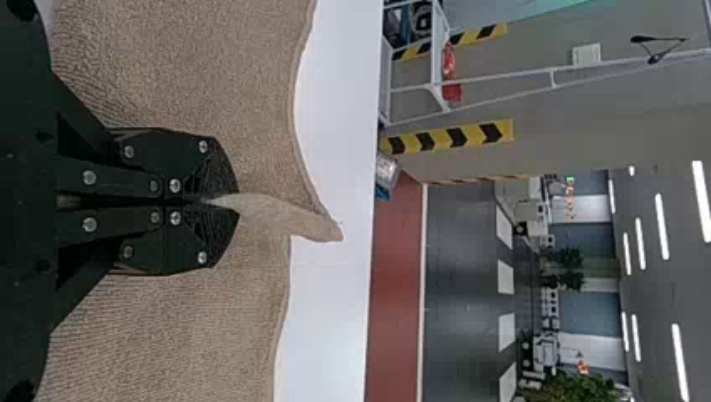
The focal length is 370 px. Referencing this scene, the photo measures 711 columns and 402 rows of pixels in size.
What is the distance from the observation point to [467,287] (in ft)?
13.929

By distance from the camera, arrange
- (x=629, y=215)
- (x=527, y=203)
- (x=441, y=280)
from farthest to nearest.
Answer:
(x=629, y=215) > (x=527, y=203) > (x=441, y=280)

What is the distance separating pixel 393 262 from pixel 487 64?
4.597ft

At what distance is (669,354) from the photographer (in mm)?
6604

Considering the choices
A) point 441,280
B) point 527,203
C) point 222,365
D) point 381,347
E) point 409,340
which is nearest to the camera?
point 222,365

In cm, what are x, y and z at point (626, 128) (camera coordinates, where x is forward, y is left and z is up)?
(179.2, -131.8, 35.5)

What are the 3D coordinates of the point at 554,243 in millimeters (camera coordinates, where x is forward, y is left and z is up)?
(12225, -6521, -1494)

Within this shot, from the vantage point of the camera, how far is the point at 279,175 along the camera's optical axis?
28.9cm

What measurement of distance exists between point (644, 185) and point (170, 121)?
9.759 meters

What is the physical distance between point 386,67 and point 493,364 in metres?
4.697

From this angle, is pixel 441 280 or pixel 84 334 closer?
pixel 84 334

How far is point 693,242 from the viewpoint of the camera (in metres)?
5.215

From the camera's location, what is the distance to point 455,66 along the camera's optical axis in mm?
2176

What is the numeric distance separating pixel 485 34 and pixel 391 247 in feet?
4.814

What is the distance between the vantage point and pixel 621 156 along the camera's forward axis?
2.115 metres

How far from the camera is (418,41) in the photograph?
7.785ft

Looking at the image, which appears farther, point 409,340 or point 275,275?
point 409,340

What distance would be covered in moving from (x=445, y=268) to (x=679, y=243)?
4.865m

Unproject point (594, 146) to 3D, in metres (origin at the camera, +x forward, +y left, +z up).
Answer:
(2.009, -1.298, 0.295)

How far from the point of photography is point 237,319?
0.814 feet

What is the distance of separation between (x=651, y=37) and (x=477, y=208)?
3410mm

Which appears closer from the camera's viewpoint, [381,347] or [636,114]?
[636,114]

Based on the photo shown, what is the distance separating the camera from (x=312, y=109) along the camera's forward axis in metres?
0.353
